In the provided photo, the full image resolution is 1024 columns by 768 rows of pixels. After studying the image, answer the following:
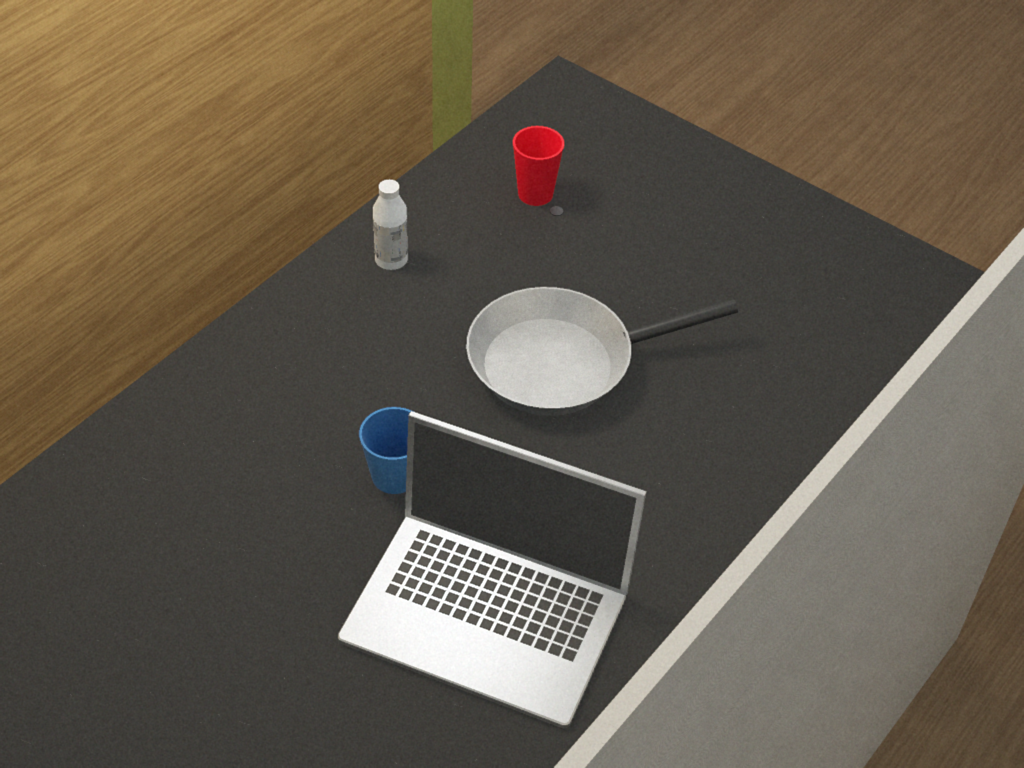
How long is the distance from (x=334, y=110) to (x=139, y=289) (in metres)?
0.501

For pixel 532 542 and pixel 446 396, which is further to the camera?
pixel 446 396

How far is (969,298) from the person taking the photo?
5.778 feet

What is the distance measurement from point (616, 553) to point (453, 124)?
2.097 meters

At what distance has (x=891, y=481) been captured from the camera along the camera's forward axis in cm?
184.3

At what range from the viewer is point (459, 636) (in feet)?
6.868

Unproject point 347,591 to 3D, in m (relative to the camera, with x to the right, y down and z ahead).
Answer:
(-0.215, 0.272, 2.148)

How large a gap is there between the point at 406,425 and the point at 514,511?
22.5 cm

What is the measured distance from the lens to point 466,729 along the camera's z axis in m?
2.019

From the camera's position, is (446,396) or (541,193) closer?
(446,396)

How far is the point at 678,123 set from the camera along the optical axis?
280.3cm

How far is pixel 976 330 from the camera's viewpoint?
5.925 ft

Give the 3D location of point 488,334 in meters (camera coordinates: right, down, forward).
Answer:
(-0.035, -0.074, 2.440)

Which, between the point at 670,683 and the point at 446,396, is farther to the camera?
the point at 446,396

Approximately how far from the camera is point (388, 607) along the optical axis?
2.119 metres

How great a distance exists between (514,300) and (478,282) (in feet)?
0.318

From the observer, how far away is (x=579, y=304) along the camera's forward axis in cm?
246.5
